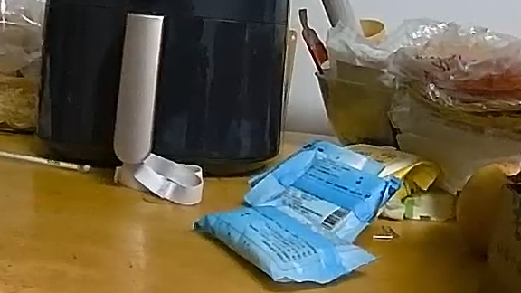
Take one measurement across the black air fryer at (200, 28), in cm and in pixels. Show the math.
Physical size ≈ 25.3 cm
Edge pixels: (46, 17), (286, 35)
Apparent size = sqrt((286 - 46)^2 + (35 - 17)^2) = 241 px
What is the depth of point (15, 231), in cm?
47.0
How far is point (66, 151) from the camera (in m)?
0.68
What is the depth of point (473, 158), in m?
0.56
